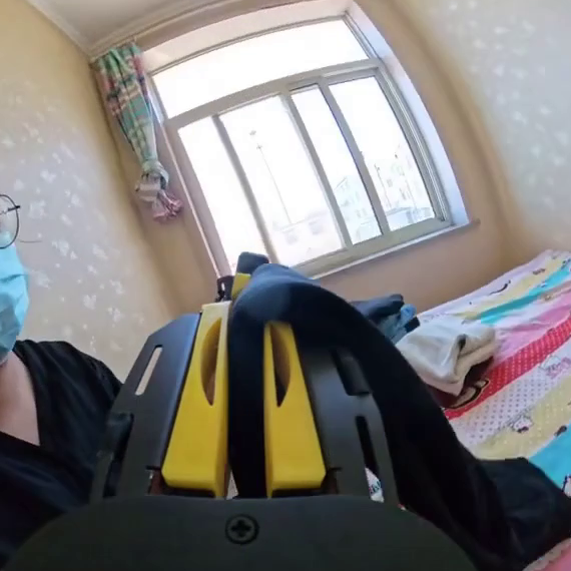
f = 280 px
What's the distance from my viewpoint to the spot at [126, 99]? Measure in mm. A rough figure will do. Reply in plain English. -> The spot at [126, 99] lies at roughly 1537 millimetres from the camera.
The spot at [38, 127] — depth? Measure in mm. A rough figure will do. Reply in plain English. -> Looking through the camera, the spot at [38, 127] is about 833 millimetres away.
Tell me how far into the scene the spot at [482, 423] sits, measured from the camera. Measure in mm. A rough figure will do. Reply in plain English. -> From the lens, the spot at [482, 423] is about 598 millimetres away.
